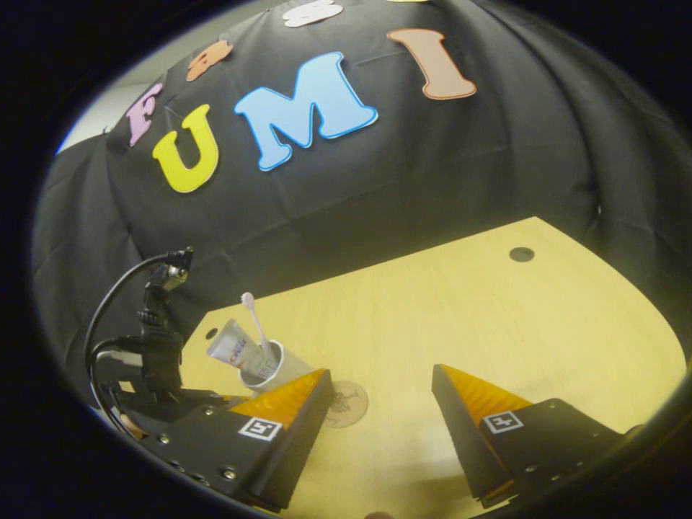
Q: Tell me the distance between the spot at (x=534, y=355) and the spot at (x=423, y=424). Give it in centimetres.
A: 16.3 centimetres
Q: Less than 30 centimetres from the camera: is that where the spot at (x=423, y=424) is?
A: Yes
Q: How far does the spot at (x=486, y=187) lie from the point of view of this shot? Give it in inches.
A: 19.2 inches
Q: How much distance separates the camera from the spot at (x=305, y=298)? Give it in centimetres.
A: 56.2 centimetres
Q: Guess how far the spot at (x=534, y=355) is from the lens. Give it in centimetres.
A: 19.5 centimetres
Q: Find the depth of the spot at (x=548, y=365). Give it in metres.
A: 0.172 metres
